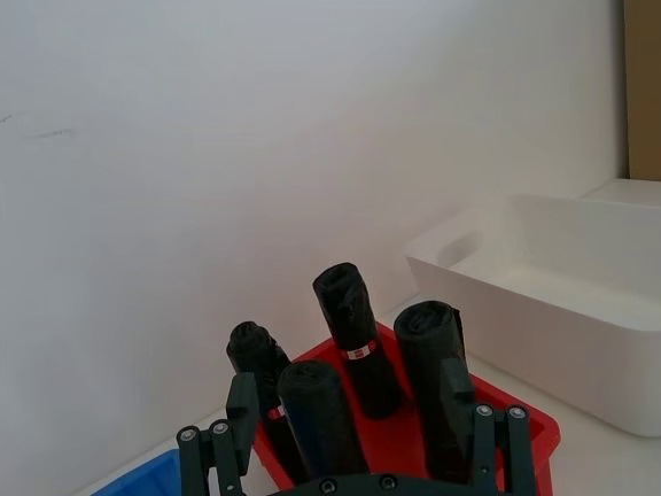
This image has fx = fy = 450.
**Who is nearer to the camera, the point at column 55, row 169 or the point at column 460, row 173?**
the point at column 55, row 169

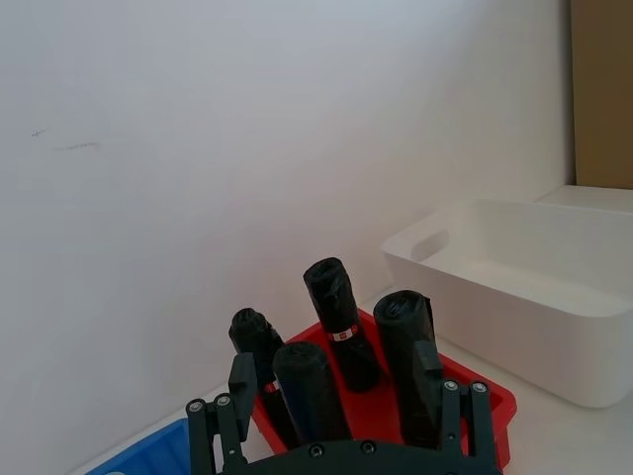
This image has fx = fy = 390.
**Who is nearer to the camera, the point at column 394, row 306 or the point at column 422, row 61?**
the point at column 394, row 306

